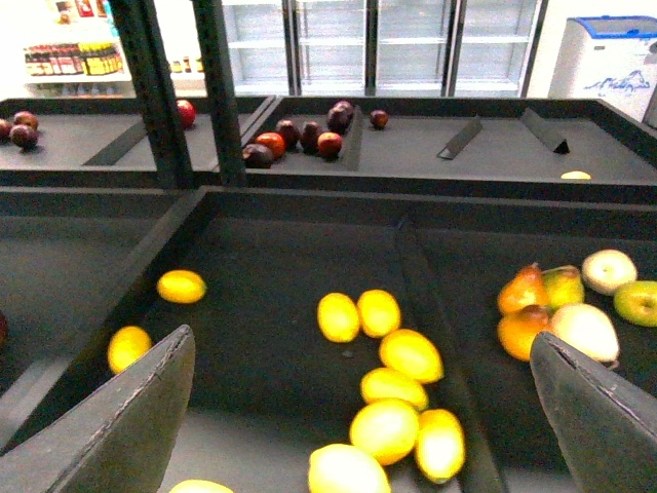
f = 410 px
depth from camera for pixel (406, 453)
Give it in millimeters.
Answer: 455mm
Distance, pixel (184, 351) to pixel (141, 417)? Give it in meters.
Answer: 0.019m
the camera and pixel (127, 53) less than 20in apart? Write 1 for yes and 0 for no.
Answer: 0
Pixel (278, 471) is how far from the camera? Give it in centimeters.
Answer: 47.1cm
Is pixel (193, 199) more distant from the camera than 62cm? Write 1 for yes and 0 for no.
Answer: 1
